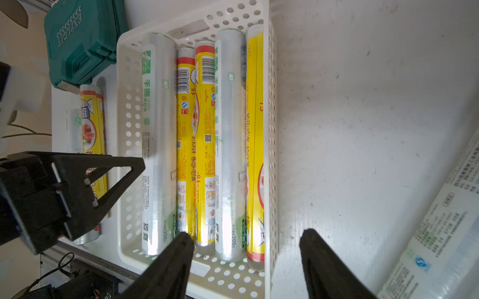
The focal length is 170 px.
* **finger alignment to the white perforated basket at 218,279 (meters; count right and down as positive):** [-0.031, 0.158]
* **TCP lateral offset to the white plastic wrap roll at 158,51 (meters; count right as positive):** -0.124
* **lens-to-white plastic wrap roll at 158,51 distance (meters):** 0.247
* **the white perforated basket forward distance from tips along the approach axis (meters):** 0.063
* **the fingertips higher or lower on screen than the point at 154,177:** lower
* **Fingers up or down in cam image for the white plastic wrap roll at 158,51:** up
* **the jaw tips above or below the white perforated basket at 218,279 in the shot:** above
